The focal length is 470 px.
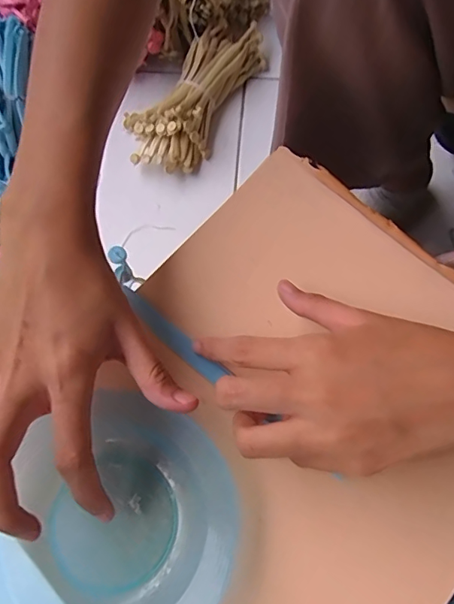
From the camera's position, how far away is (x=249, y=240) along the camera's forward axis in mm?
305

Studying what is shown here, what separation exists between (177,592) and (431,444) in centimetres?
14.2

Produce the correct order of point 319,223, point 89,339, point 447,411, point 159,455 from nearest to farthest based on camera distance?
point 447,411 → point 89,339 → point 159,455 → point 319,223

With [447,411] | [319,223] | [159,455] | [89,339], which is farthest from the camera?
[319,223]

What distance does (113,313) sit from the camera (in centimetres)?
23.1

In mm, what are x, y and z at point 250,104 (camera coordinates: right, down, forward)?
(33, -270, 650)

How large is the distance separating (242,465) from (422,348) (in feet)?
0.384

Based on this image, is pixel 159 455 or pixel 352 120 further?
pixel 352 120

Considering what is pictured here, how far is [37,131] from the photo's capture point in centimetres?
25.1

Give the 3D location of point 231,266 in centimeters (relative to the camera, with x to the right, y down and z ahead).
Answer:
(0.3, -2.3, 30.0)

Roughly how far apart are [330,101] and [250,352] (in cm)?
17.6

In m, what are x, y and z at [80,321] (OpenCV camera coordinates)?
(-0.069, 0.009, 0.222)

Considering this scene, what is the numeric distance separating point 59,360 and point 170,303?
0.297 ft

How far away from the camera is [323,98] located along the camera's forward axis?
298 millimetres

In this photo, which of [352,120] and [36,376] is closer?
[36,376]

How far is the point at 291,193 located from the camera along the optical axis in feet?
1.017

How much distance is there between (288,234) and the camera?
0.304 m

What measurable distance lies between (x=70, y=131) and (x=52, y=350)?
116mm

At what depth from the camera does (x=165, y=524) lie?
0.245m

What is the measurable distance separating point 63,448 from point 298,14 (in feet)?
0.824

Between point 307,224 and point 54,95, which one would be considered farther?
point 307,224

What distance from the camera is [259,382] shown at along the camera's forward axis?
21.6 cm

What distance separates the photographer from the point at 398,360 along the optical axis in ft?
0.666
